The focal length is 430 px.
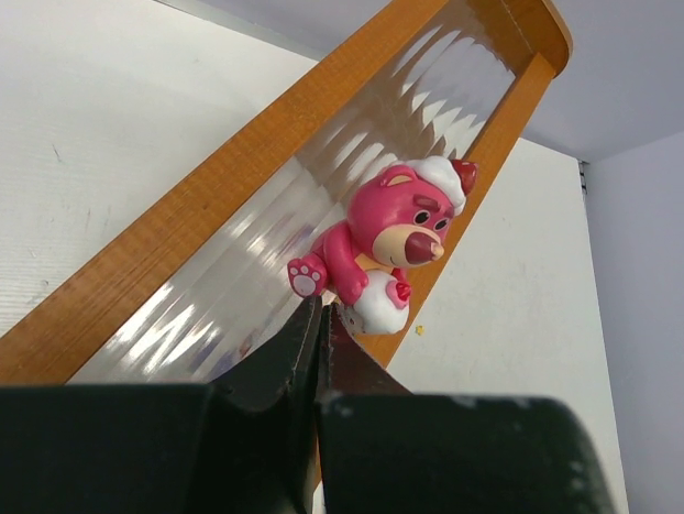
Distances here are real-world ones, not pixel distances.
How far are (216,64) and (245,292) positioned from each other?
0.418m

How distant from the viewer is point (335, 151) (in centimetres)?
18.7

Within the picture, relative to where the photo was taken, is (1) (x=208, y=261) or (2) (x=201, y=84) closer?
(1) (x=208, y=261)

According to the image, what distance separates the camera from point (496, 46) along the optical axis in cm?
28.9

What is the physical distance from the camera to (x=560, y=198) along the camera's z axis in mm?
851

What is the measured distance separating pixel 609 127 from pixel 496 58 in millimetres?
660

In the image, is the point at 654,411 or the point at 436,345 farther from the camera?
the point at 654,411

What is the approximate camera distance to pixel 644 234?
844mm

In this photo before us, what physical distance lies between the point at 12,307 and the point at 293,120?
31.3 centimetres

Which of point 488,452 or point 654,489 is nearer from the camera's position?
point 488,452

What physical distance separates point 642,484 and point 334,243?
942 millimetres

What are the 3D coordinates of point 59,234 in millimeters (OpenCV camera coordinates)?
(-245, -19, 369)

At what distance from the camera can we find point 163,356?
134 mm

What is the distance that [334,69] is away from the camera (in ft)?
0.617

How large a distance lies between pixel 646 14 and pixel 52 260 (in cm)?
71.9

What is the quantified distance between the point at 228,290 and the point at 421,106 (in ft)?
0.472

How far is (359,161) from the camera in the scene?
0.636 ft

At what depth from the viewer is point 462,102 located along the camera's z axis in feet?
0.821

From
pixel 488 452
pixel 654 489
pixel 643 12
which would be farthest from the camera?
pixel 654 489

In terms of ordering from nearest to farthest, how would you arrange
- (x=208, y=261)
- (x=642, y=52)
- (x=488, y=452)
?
(x=488, y=452)
(x=208, y=261)
(x=642, y=52)

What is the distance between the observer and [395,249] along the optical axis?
0.435ft

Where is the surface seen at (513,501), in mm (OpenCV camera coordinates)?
(11, 16, 28)

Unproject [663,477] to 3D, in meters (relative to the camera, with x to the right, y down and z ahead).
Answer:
(0.569, 0.389, 0.762)
